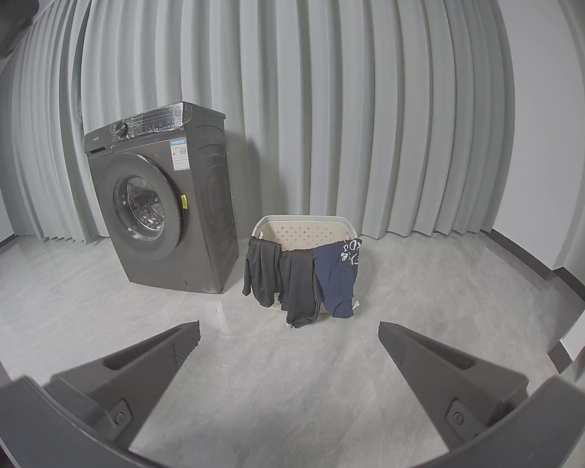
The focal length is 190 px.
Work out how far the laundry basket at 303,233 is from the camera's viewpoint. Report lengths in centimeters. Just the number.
88

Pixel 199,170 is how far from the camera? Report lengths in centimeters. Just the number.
66

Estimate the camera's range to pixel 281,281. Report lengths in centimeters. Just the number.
67

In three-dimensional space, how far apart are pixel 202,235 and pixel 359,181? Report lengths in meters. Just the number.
0.97

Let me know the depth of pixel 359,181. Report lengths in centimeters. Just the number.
117

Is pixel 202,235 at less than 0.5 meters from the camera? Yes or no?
No

